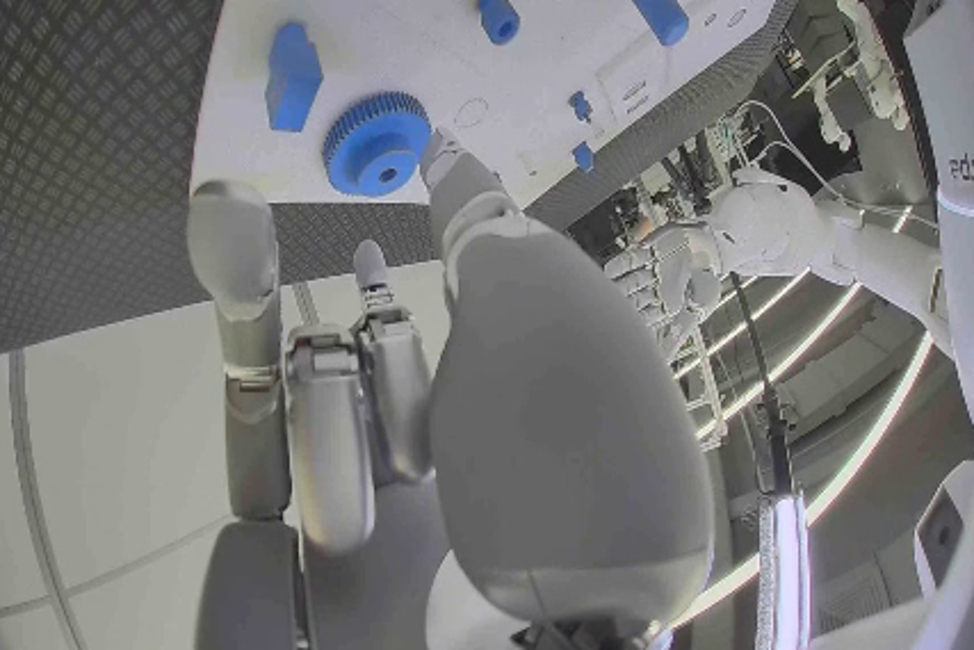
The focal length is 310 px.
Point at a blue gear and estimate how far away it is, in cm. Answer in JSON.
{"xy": [377, 144], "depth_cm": 14.0}
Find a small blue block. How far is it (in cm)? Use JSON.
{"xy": [293, 62], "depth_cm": 7.8}
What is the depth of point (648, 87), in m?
0.240
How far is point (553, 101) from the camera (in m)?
0.215
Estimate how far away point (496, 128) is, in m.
0.214
